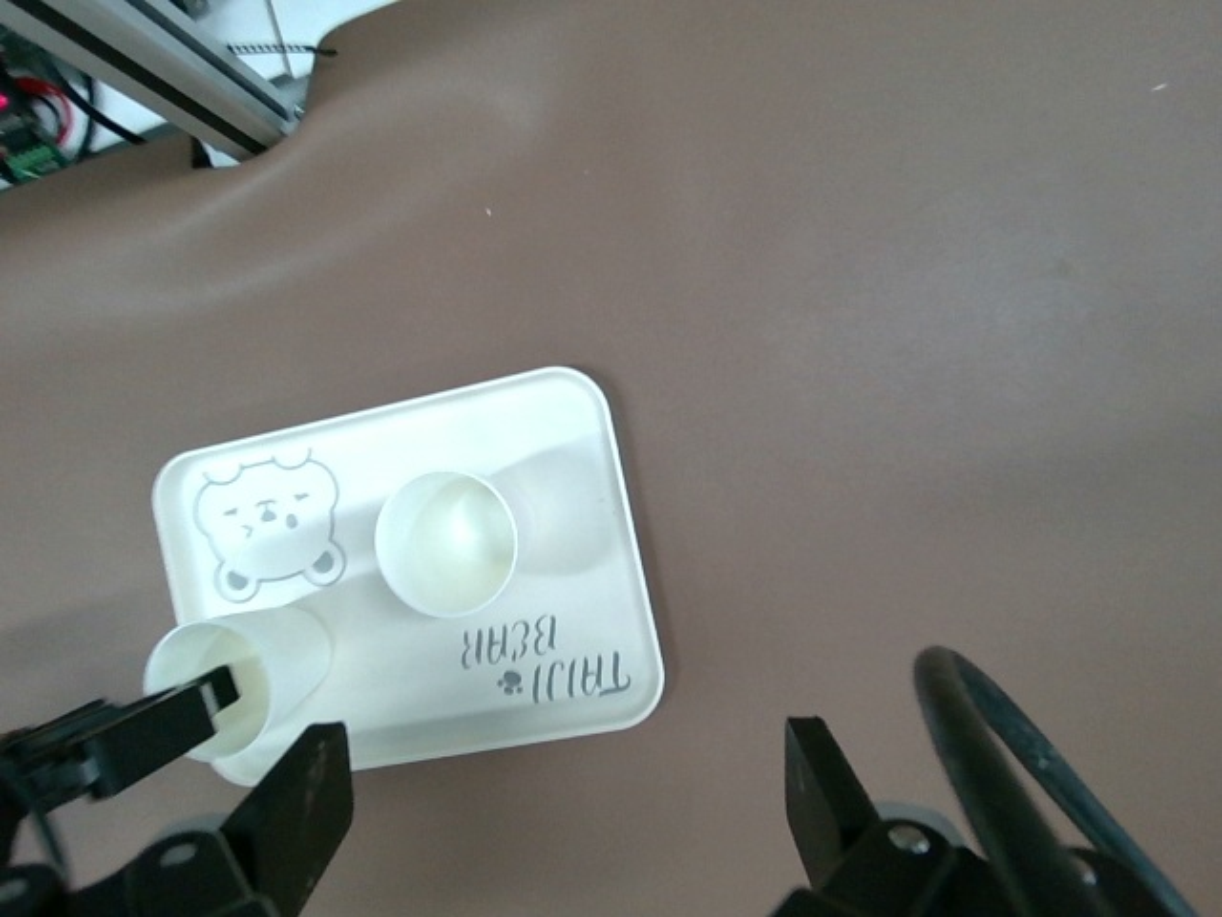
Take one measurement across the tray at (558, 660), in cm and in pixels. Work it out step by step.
True size ≈ 22.4 cm
Edges: (370, 408), (443, 754)
Size in pixels = √((443 - 370)² + (754 - 408)²) = 354 px
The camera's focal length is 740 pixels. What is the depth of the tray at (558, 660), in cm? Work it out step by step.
Depth = focal length × true size / size in pixels = 740 × 22.4 / 354 = 46.8 cm
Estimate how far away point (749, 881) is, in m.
0.443
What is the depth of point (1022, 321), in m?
0.415
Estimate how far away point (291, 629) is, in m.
0.442
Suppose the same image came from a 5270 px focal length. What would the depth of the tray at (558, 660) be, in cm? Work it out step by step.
Depth = focal length × true size / size in pixels = 5270 × 22.4 / 354 = 333.5 cm
